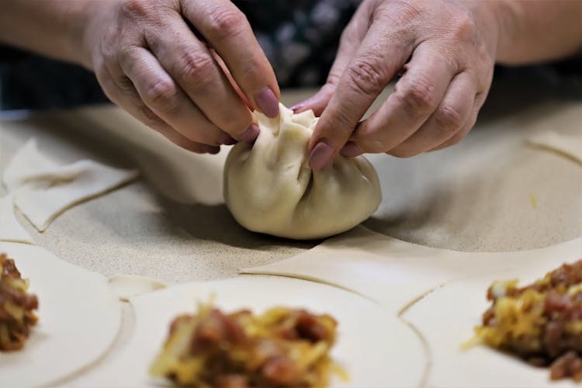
How wide is the dumpling, so I know how far to open the claw in inches? Just the number.

2.8

